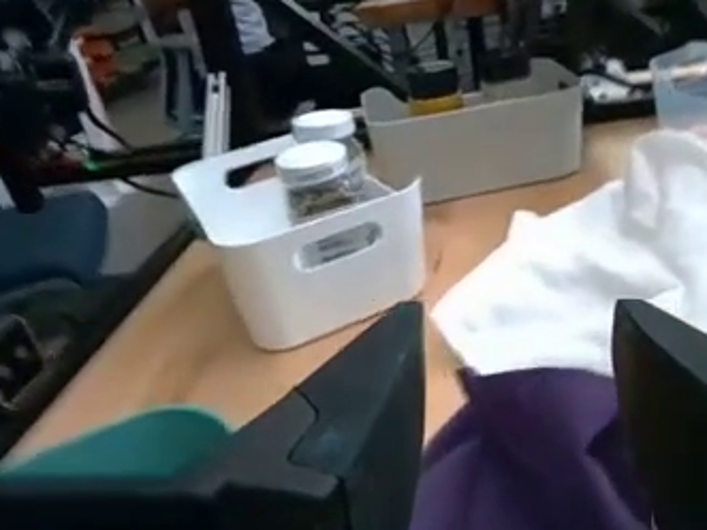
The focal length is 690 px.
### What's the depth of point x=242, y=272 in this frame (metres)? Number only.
0.429

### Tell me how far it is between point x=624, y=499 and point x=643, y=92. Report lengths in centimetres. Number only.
62.4

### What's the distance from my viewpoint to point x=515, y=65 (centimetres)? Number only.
60.1

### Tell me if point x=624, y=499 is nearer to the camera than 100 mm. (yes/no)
No

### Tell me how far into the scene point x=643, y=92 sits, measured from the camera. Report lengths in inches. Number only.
28.2

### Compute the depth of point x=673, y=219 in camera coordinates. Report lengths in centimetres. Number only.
41.2

